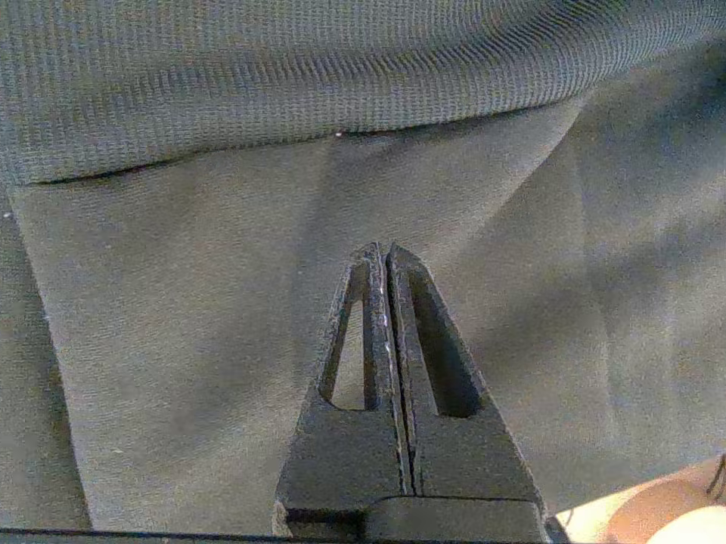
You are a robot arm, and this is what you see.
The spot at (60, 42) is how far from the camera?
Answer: 10.3 centimetres.
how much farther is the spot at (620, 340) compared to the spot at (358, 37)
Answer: 7.1 centimetres.
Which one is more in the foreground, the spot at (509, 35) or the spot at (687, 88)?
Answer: The spot at (509, 35).
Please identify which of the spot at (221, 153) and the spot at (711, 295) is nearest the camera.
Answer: The spot at (221, 153).
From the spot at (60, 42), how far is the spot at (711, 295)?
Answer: 24.2 centimetres.
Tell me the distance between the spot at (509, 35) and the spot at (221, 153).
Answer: 9.0 centimetres.
